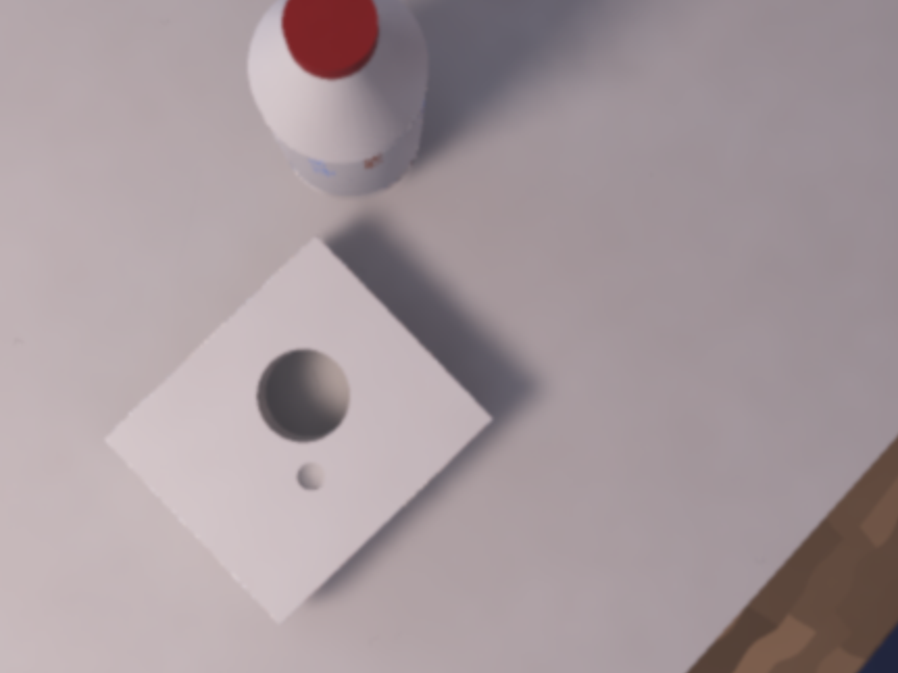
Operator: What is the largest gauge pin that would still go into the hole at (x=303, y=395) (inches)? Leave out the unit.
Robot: 1.6
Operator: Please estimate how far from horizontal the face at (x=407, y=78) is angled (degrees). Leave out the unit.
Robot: 63
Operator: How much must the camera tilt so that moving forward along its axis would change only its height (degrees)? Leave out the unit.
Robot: 3
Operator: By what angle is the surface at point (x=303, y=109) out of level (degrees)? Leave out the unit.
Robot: 63
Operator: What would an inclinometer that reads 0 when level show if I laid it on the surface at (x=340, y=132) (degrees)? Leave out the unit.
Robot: 63
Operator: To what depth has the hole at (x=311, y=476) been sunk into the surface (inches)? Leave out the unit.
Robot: 0.2
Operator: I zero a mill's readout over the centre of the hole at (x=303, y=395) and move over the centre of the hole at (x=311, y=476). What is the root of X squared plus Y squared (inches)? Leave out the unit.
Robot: 1.4
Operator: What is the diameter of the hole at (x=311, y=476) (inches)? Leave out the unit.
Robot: 0.5
